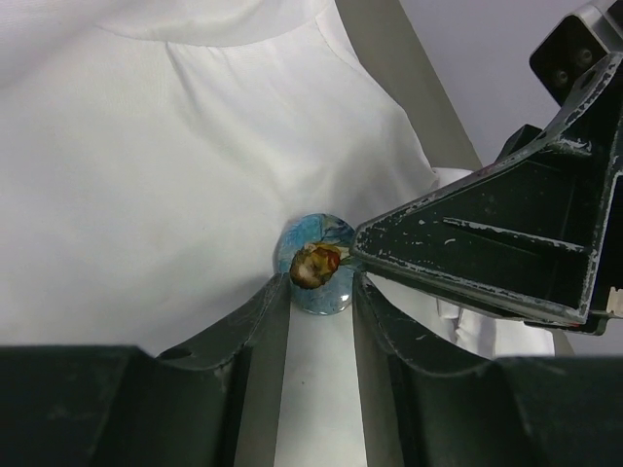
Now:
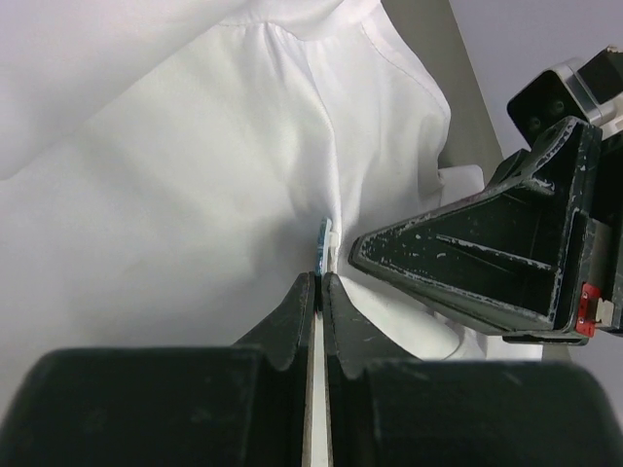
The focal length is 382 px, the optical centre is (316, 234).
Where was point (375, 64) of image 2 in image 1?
[317, 63]
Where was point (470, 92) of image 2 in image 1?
[431, 90]
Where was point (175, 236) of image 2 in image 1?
[66, 276]
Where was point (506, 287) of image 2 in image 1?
moved
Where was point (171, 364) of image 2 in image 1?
on the gripper
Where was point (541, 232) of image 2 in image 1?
moved
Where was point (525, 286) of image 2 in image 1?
moved
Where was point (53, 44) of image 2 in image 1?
out of view
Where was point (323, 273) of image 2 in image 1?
moved
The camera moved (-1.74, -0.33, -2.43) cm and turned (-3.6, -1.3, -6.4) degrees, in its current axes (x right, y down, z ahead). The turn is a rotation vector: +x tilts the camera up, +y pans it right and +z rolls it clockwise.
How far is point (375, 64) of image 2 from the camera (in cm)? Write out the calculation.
Match in image 1: (317, 63)
Lens distortion: small
Corrected for the turn = (317, 63) rotated by (3.6, 1.3, 6.4) degrees = (347, 35)
Shift in y = 35 − 64 = -29 px
Pixels from centre = 35 − 234 = -199 px
Depth = (focal length × move down − pixels from centre × move ahead) ÷ shift = (382 × (-0.33) − (-199) × (-2.43)) ÷ (-29) = (-126.06 − 483.57) ÷ (-29) = -609.63 ÷ (-29) = 21.0 cm
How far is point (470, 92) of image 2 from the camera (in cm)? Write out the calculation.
Match in image 1: (431, 90)
Lens distortion: small
Corrected for the turn = (431, 90) rotated by (3.6, 1.3, 6.4) degrees = (461, 76)
Shift in y = 76 − 92 = -16 px
Pixels from centre = 76 − 234 = -158 px
Depth = (focal length × move down − pixels from centre × move ahead) ÷ shift = (382 × (-0.33) − (-158) × (-2.43)) ÷ (-16) = (-126.06 − 383.94) ÷ (-16) = -510 ÷ (-16) = 31.9 cm
